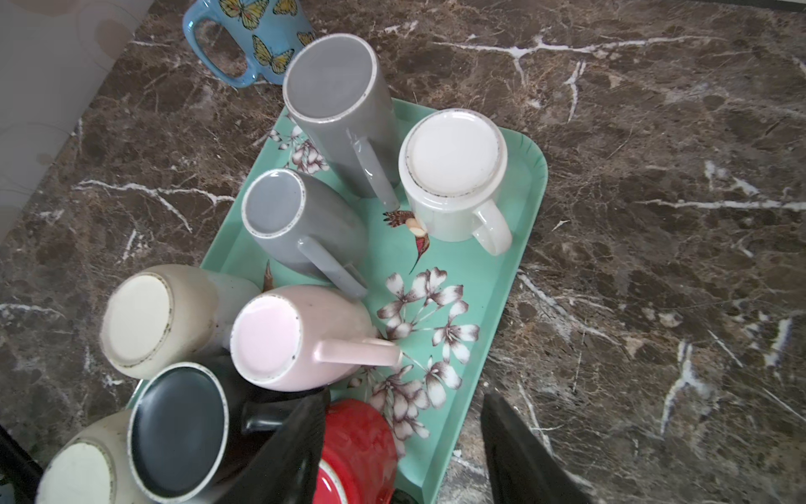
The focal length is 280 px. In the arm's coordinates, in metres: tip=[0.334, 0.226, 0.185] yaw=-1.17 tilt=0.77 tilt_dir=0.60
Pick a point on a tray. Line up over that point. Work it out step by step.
Tray: pixel (421, 394)
Going straight down, the gripper lands at: (438, 366)
Error right in the image ≈ -0.016 m
Error up in the image ≈ -0.023 m
Image right, in the arm's axes = (cos(yaw), sin(yaw)) = (cos(-1.17), sin(-1.17)) = (0.390, -0.921)
Image up, in the arm's axes = (-sin(yaw), cos(yaw)) = (0.921, 0.390)
Move = error right · image right + error up · image up = -0.016 · (0.390, -0.921) + (-0.023) · (0.921, 0.390) = (-0.027, 0.006) m
Target = tip + move = (0.334, 0.226) + (-0.027, 0.006) = (0.307, 0.232) m
Distance to move = √((-0.027)² + 0.006²) = 0.028 m
Lined up before moving (within 0.02 m)? 0.028 ≥ 0.02, so no
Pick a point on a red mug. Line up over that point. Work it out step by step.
Red mug: pixel (359, 454)
Going straight down, the gripper lands at: (438, 366)
Error right in the image ≈ -0.051 m
Error up in the image ≈ -0.049 m
Image right, in the arm's axes = (cos(yaw), sin(yaw)) = (cos(-1.17), sin(-1.17)) = (0.390, -0.921)
Image up, in the arm's axes = (-sin(yaw), cos(yaw)) = (0.921, 0.390)
Move = error right · image right + error up · image up = -0.051 · (0.390, -0.921) + (-0.049) · (0.921, 0.390) = (-0.065, 0.028) m
Target = tip + move = (0.334, 0.226) + (-0.065, 0.028) = (0.269, 0.254) m
Distance to move = √((-0.065)² + 0.028²) = 0.071 m
Lined up before moving (within 0.02 m)? 0.071 ≥ 0.02, so no
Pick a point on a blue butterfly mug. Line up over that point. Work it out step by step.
Blue butterfly mug: pixel (270, 28)
Going straight down, the gripper lands at: (438, 366)
Error right in the image ≈ -0.165 m
Error up in the image ≈ 0.318 m
Image right, in the arm's axes = (cos(yaw), sin(yaw)) = (cos(-1.17), sin(-1.17)) = (0.390, -0.921)
Image up, in the arm's axes = (-sin(yaw), cos(yaw)) = (0.921, 0.390)
Move = error right · image right + error up · image up = -0.165 · (0.390, -0.921) + 0.318 · (0.921, 0.390) = (0.229, 0.276) m
Target = tip + move = (0.334, 0.226) + (0.229, 0.276) = (0.563, 0.502) m
Distance to move = √(0.229² + 0.276²) = 0.359 m
Lined up before moving (within 0.02 m)? 0.359 ≥ 0.02, so no
